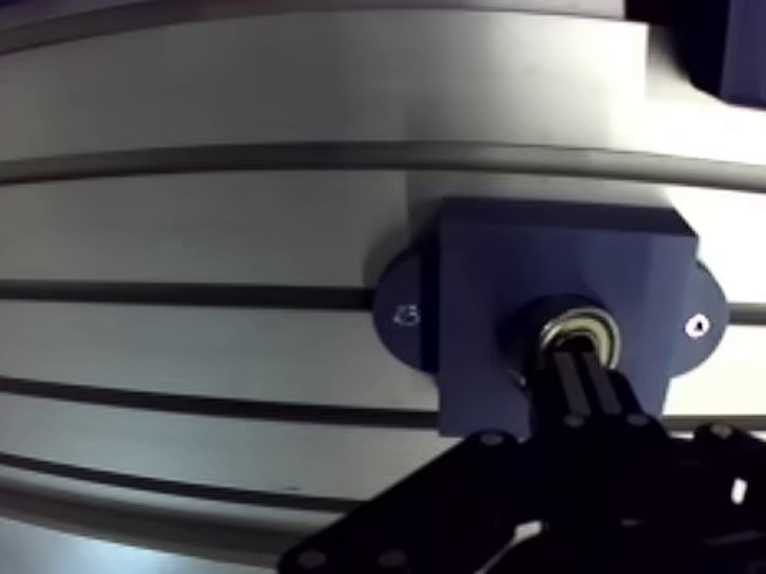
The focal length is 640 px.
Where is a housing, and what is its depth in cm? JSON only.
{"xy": [557, 264], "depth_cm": 18.0}
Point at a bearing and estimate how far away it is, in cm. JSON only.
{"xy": [573, 329], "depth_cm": 17.8}
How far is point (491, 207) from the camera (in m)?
0.19
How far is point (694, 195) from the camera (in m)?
0.19
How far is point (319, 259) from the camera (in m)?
0.21
